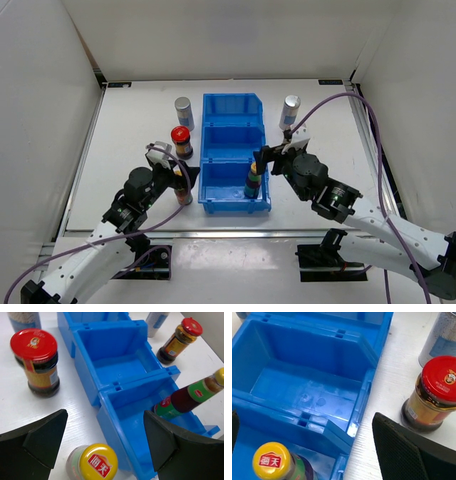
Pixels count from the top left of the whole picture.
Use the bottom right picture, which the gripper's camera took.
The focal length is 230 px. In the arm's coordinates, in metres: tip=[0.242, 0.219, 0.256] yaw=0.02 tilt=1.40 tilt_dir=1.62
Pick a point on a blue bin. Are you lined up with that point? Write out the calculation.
Blue bin: pixel (302, 344)
Spot straight below the gripper: (330, 477)
Gap right in the picture ≈ -0.038 m
Gap up in the picture ≈ 0.211 m
Picture right, in the arm's axes = (cos(yaw), sin(yaw)) = (cos(0.02), sin(0.02)) = (1.000, 0.020)
Picture up, in the arm's axes = (-sin(yaw), cos(yaw)) = (-0.020, 1.000)
Move = gap right * picture right + gap up * picture up = -0.038 * (1.000, 0.020) + 0.211 * (-0.020, 1.000) = (-0.042, 0.210) m
Target = tip + move = (0.242, 0.219) + (-0.042, 0.210) = (0.200, 0.429) m
Distance to move = sqrt((-0.042)^2 + 0.210^2) = 0.214 m
Lined up (within 0.02 m)? 0.214 >= 0.02, so no
